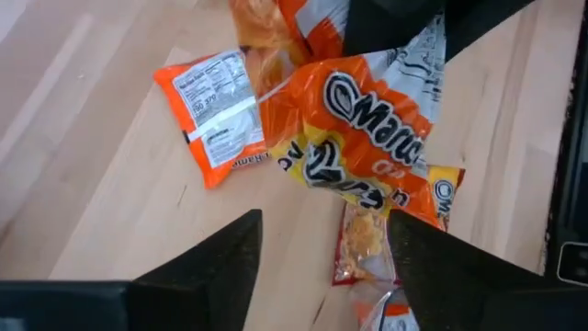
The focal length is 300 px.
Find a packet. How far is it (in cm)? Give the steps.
Pixel: (205, 85)
Endpoints: (195, 61), (244, 165)
Size in pixels = √((244 - 195)² + (165 - 61)²) = 115 px
Physical size ≈ 11.1 cm
Distance = focal length × physical size / size in pixels = 300 × 11.1 / 115 = 29.0 cm
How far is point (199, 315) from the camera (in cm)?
5.6
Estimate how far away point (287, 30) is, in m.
0.099
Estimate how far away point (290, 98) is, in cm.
9.3
